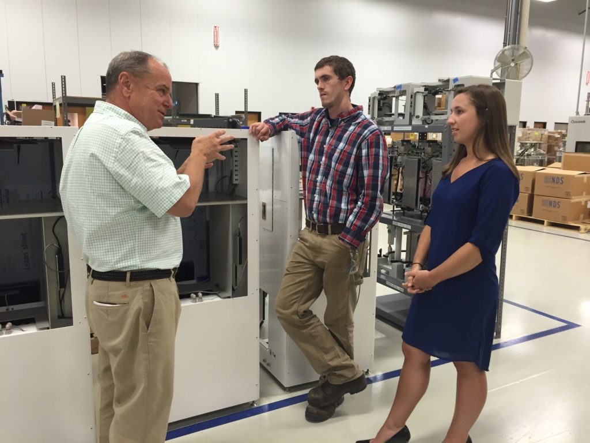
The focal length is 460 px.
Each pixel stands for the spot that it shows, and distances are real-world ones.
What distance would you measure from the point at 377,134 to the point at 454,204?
662mm

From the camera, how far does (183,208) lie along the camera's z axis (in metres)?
1.48

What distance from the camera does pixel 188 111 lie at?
28.9ft

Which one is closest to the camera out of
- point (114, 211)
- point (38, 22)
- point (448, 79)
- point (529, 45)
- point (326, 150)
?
point (114, 211)

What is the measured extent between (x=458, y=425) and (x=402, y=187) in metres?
2.27

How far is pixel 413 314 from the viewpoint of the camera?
203 cm

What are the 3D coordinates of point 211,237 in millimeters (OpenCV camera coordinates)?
(-518, 101, 2852)

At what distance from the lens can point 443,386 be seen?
289cm

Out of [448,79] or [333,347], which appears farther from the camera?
[448,79]

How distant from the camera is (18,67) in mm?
7527

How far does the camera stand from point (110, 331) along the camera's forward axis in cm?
159

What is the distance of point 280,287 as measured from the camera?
2.57 meters

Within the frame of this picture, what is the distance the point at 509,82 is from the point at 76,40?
730 cm

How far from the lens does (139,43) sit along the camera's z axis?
847 centimetres

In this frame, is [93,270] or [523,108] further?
[523,108]

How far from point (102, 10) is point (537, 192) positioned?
27.0ft

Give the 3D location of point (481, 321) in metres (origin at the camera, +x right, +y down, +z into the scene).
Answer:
(0.75, 0.40, 1.86)

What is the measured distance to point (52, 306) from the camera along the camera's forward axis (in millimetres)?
2156

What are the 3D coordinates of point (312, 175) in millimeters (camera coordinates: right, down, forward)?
(95, -247, 2492)

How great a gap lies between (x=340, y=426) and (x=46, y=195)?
2017 mm

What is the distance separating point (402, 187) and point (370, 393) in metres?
1.81

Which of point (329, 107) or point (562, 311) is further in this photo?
point (562, 311)

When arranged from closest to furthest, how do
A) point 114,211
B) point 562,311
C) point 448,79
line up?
point 114,211 → point 448,79 → point 562,311
